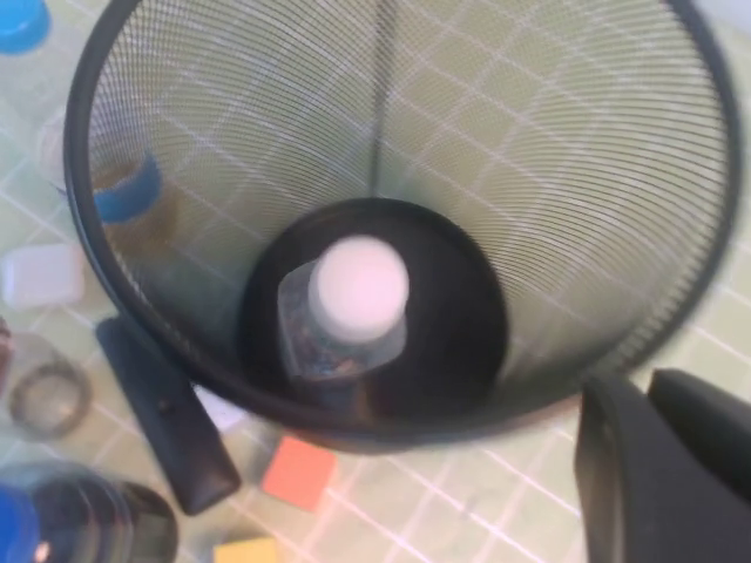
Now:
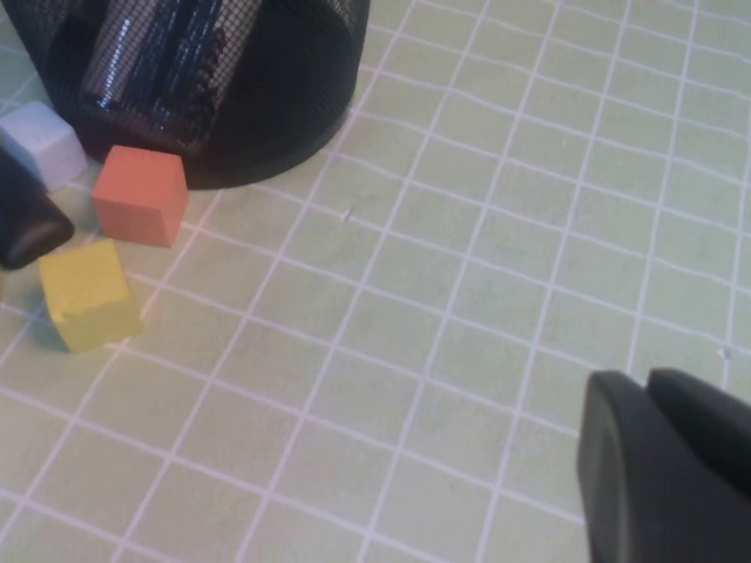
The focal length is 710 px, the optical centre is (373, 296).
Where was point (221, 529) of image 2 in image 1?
out of view
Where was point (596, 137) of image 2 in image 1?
hidden
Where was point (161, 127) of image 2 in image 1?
[326, 417]
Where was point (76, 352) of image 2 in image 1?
out of view
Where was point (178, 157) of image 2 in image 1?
[335, 452]
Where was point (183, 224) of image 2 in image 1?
[327, 491]
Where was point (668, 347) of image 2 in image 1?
out of view
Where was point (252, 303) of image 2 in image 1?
out of view
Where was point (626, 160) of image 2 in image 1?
hidden
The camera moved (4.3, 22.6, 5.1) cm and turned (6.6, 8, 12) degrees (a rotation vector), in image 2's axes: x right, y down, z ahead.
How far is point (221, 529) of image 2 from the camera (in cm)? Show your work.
Match in image 1: out of view, so can't triangulate
Estimated depth ≈ 30.3 cm
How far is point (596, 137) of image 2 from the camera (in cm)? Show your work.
Match in image 1: hidden, so can't triangulate
Estimated depth ≈ 45.2 cm
